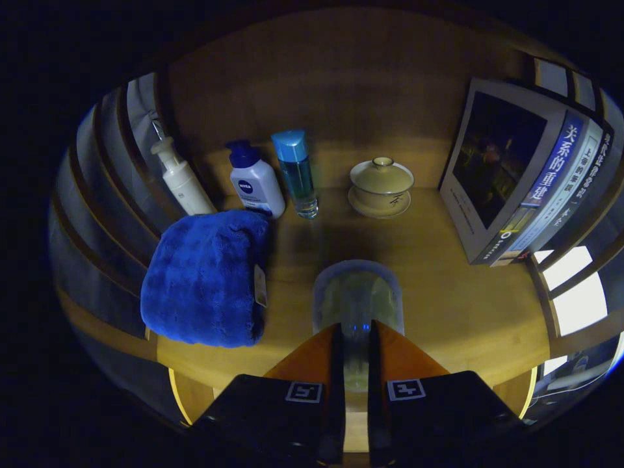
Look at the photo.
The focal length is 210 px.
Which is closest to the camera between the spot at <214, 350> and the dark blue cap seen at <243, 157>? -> the spot at <214, 350>
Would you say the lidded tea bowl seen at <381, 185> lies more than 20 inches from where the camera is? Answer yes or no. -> no
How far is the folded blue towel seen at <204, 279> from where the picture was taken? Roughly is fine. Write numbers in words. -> seven inches
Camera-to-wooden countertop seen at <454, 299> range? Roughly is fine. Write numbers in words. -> seven inches
